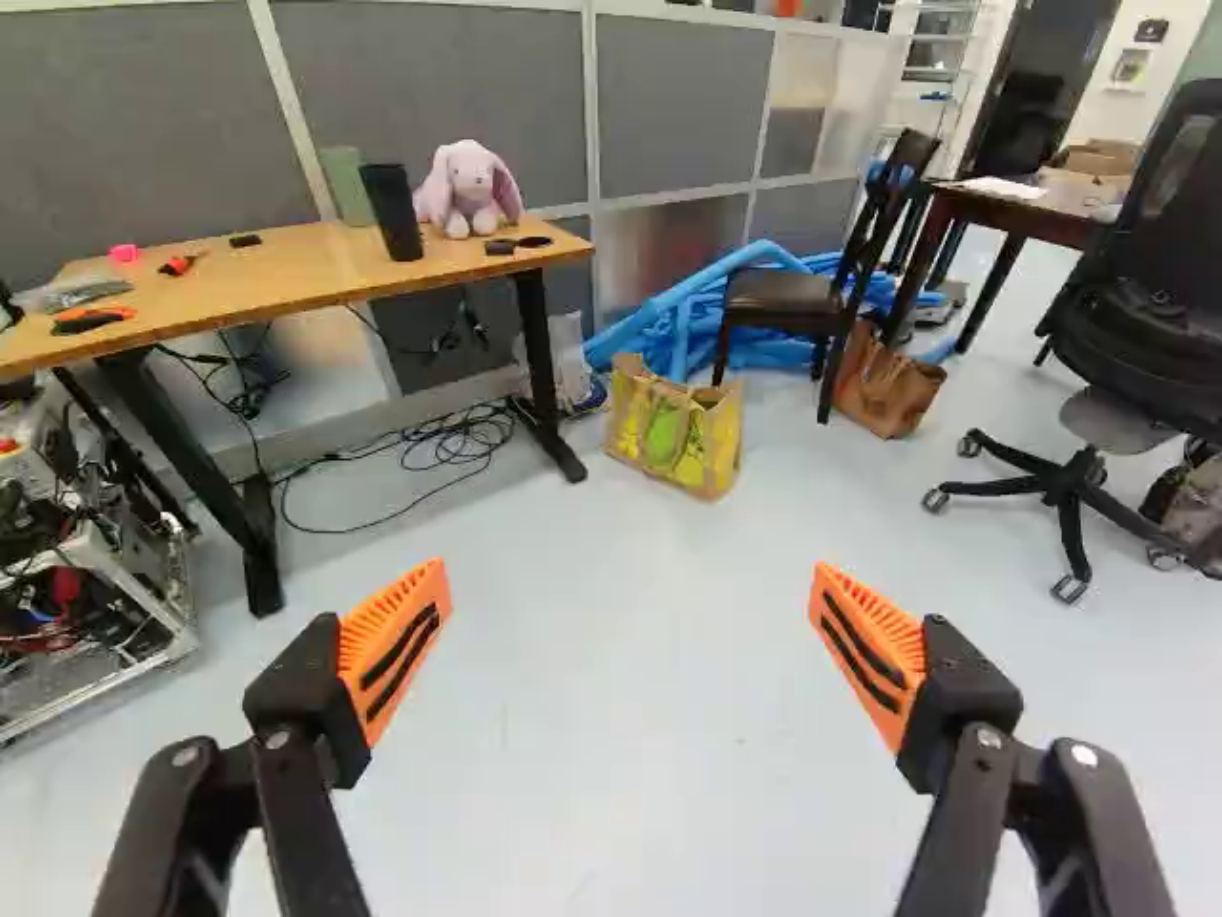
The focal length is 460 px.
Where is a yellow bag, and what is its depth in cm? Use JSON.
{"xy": [673, 432], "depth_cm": 146.1}
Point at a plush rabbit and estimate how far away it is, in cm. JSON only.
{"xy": [466, 188], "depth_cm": 104.8}
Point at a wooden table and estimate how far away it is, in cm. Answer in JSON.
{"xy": [285, 274], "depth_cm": 91.1}
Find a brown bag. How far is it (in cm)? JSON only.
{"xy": [886, 381], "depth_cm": 163.0}
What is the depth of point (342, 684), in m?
0.119
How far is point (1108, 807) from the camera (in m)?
0.089
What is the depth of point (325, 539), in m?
1.317
